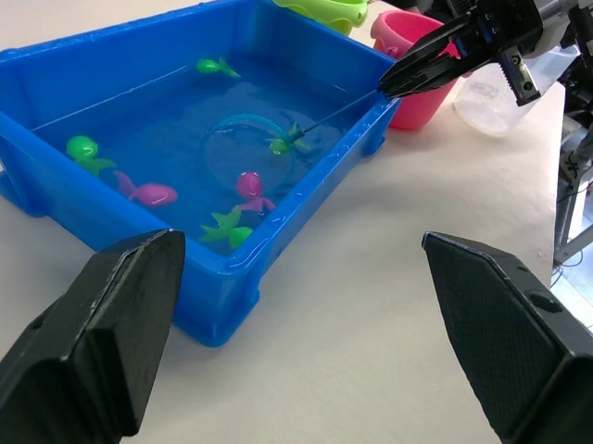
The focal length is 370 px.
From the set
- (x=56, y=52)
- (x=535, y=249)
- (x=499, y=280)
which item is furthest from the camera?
(x=535, y=249)

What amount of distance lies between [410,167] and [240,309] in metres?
0.233

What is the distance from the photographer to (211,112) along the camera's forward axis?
31.1cm

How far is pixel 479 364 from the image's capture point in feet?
0.241

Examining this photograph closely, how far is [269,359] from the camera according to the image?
197 mm

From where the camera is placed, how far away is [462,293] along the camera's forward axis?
0.262 ft

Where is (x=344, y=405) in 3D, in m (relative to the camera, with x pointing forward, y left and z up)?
(0.193, -0.026, -0.098)

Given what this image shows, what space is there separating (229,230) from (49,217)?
10.7cm

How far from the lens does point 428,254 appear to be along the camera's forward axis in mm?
98

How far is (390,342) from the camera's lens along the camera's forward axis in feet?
0.734

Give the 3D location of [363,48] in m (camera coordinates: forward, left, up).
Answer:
(0.341, -0.064, 0.164)

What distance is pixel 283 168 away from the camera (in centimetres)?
28.9

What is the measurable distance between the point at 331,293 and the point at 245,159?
122mm

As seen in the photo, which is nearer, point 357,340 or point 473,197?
point 357,340

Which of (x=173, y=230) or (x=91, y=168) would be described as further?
(x=91, y=168)

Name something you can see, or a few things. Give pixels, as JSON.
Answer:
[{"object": "clear cup", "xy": [484, 97]}]

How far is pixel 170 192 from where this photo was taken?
23.6 cm

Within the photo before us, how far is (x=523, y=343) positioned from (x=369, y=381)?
159 millimetres
